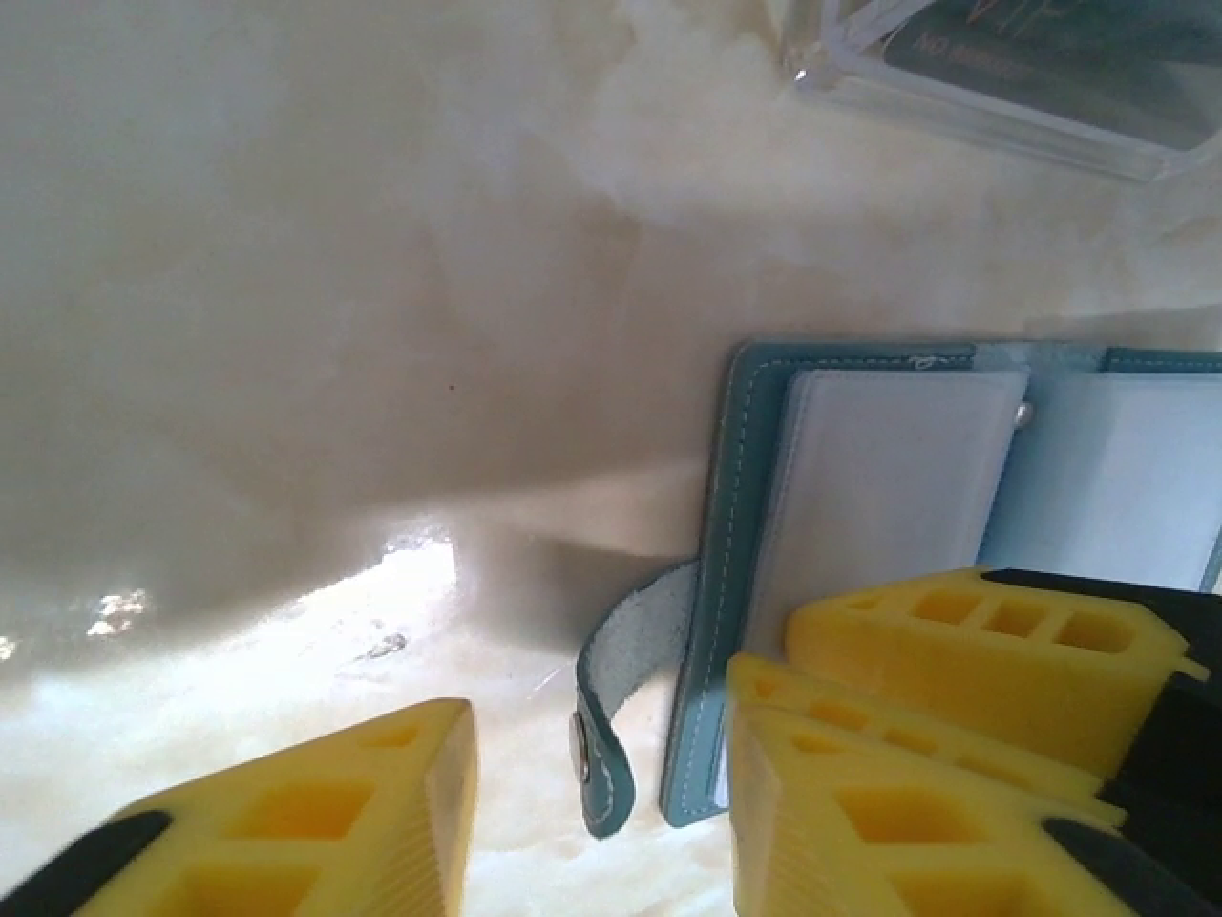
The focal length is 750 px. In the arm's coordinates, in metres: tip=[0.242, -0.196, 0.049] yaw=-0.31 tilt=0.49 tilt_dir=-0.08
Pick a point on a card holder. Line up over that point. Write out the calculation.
Card holder: at (701, 602)
Where the gripper would land: (500, 602)
Offset right in the image ≈ 0.038 m
Offset up in the image ≈ -0.007 m
Image right, in the arm's axes = (cos(yaw), sin(yaw)) = (cos(-0.31), sin(-0.31)) = (0.952, -0.305)
Image up, in the arm's axes = (-sin(yaw), cos(yaw)) = (0.305, 0.952)
Move = offset right * image right + offset up * image up = 0.038 * (0.952, -0.305) + (-0.007) * (0.305, 0.952) = (0.034, -0.018) m
New position = tip + move = (0.242, -0.196) + (0.034, -0.018) = (0.276, -0.214) m
Length of the move = sqrt(0.034^2 + (-0.018)^2) = 0.038 m
Lined up before the move (within 0.02 m)? 0.038 >= 0.02, so no
